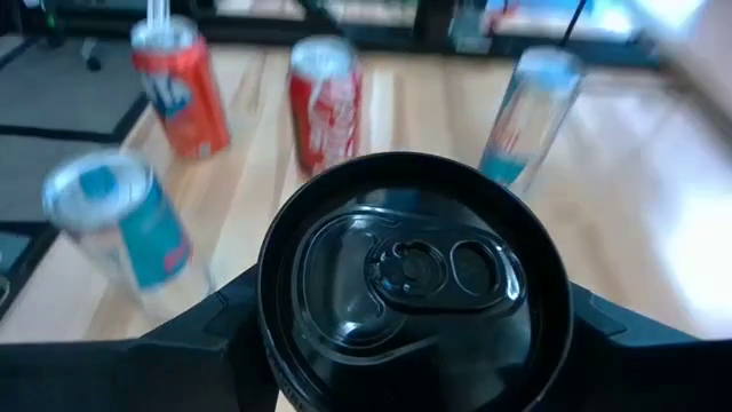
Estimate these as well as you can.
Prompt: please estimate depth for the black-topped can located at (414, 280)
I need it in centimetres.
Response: Looks like 7 centimetres.

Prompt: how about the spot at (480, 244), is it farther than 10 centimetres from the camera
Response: no

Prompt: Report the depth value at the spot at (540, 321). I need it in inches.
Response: It's 3 inches away.

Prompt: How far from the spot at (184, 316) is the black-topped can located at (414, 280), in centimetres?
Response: That's roughly 4 centimetres.

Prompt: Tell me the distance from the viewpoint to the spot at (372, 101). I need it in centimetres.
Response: 48 centimetres.

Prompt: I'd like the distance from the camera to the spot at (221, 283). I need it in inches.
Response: Maybe 12 inches.

